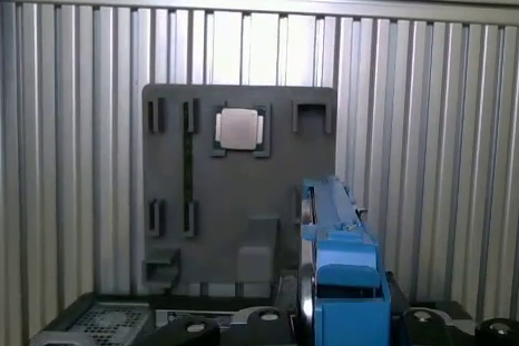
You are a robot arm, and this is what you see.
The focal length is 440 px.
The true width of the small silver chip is 5 cm.
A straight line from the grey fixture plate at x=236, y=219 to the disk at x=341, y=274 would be 36 cm long.
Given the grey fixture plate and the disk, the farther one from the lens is the grey fixture plate.
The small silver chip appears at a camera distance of 46 cm.
